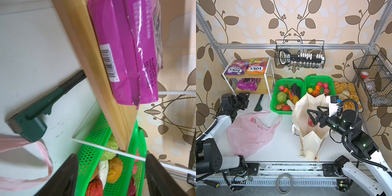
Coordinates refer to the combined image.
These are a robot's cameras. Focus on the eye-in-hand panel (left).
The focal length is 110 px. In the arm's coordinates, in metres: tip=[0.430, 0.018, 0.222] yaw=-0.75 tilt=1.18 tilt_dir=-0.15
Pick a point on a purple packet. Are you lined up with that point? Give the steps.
Purple packet: at (125, 50)
Going straight down, the gripper lands at: (1, 136)
Error right in the picture: about 0.023 m
Error up in the picture: about 0.101 m
Picture right, in the arm's axes = (cos(yaw), sin(yaw)) = (cos(-0.75), sin(-0.75)) = (0.732, -0.682)
Picture up, in the arm's axes = (-sin(yaw), cos(yaw)) = (0.682, 0.732)
Move = error right * picture right + error up * picture up = 0.023 * (0.732, -0.682) + 0.101 * (0.682, 0.732) = (0.086, 0.058) m
Target = tip + move = (0.430, 0.018) + (0.086, 0.058) = (0.516, 0.076) m
Distance to move = sqrt(0.086^2 + 0.058^2) = 0.104 m
Lined up (within 0.02 m)? 0.104 >= 0.02, so no
